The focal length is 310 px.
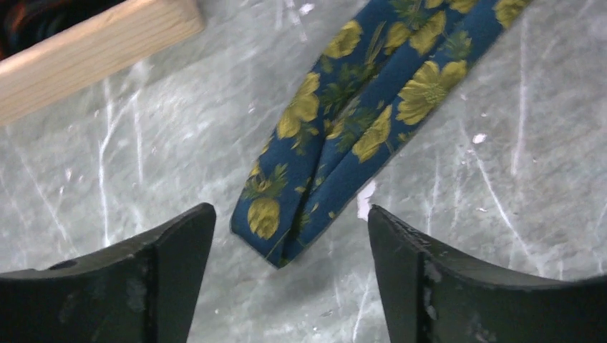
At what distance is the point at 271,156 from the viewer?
190 mm

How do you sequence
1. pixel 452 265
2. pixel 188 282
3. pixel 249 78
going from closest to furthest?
pixel 452 265
pixel 188 282
pixel 249 78

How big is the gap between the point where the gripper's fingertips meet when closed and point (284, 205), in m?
0.04

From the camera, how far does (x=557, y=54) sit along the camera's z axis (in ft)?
0.64

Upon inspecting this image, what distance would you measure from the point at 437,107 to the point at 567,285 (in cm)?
17.8

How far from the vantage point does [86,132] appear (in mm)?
220

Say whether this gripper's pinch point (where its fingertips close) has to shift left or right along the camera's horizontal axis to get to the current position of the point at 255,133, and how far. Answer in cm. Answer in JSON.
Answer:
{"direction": "left", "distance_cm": 2.6}

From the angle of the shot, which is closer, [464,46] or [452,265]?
[452,265]

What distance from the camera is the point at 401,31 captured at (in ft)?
0.63

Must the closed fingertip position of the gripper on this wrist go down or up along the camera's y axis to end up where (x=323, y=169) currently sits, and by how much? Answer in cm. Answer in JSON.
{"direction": "up", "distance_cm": 2.0}

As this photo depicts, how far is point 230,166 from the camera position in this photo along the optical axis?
0.698 ft

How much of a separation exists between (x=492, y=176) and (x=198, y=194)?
19.7cm

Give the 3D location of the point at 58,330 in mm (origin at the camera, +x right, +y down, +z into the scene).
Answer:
(-46, 30, 57)

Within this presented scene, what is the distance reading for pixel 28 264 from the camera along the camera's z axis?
8.95 inches

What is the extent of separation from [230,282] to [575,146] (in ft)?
0.80

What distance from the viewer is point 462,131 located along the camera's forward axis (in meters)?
0.20

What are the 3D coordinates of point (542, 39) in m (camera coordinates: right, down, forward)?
(0.152, -0.085, 0.194)

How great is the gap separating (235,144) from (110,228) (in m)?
0.11

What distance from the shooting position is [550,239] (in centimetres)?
19.8

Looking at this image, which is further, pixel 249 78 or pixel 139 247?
pixel 249 78

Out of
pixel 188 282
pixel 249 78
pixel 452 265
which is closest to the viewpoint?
pixel 452 265

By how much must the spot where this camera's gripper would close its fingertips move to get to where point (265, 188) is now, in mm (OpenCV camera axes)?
(-16, -8, 40)

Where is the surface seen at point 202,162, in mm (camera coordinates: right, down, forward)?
(-70, -8, 214)

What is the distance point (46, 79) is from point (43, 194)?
3.40 inches

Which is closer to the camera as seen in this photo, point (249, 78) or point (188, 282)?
point (188, 282)

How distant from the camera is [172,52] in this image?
0.21 meters

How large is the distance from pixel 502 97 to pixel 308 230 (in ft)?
0.50
